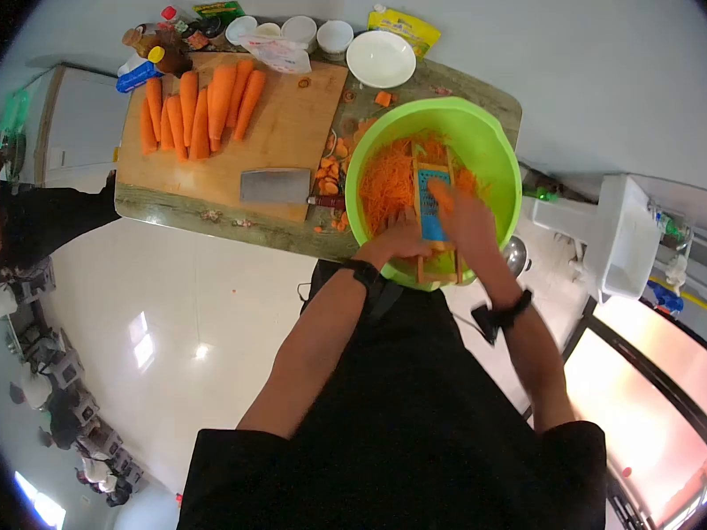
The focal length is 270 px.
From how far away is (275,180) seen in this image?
62.2cm

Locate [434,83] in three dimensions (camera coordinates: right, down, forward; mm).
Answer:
(209, -483, 580)

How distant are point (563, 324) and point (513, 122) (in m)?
2.189

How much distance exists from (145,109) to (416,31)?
2.422ft

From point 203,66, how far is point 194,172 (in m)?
0.309

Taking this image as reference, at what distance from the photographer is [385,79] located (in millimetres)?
546

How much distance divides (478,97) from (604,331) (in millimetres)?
2164

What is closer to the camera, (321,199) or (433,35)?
(433,35)

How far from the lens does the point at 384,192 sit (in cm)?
57.7

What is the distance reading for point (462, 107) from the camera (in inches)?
17.30

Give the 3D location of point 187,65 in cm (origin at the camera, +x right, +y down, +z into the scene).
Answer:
(-45.4, -52.4, 47.2)

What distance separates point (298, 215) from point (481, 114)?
48.9 cm

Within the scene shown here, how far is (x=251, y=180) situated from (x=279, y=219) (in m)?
0.123

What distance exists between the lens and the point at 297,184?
2.057 ft

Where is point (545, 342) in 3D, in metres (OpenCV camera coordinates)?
(0.288, 0.120, 0.322)

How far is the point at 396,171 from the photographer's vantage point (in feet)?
1.872

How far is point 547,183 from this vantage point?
130.9 cm

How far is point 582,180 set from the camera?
1.032 metres

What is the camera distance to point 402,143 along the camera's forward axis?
60.0 centimetres
